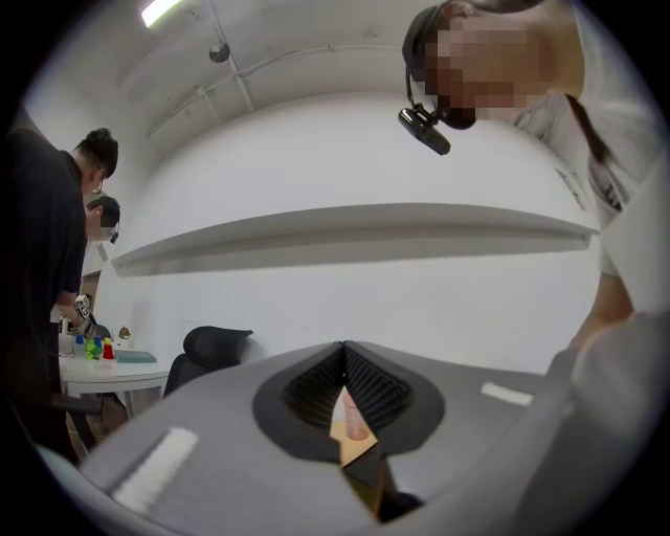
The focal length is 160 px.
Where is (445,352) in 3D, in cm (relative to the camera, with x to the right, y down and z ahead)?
(41.7, 33.0, 49.3)

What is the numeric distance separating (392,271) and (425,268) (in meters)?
0.149

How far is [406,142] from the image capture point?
663mm

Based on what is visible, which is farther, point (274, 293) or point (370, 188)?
point (274, 293)

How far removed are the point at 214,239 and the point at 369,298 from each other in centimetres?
80.6

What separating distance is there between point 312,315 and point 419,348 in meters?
0.424

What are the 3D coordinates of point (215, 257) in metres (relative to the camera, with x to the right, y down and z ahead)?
(-0.653, -0.052, 0.724)

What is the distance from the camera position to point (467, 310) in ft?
1.753

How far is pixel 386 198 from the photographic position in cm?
53.5

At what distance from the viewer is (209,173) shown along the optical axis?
2.503 ft

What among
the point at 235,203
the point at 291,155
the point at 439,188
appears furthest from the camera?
the point at 291,155

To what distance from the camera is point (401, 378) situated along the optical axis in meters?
0.061

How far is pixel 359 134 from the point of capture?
0.716 meters

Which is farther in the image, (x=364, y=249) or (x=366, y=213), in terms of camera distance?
(x=364, y=249)

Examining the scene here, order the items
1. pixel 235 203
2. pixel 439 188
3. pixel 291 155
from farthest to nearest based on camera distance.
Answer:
pixel 291 155
pixel 235 203
pixel 439 188

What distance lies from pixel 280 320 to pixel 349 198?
541 millimetres

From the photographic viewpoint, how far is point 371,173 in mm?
589

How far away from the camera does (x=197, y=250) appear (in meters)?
0.755

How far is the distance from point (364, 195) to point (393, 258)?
27.9 cm

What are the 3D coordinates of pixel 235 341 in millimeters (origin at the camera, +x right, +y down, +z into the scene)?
(-335, 248, 438)

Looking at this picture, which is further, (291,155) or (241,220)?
(291,155)

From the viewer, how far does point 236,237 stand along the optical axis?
69.0 cm

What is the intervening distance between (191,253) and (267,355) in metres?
0.775
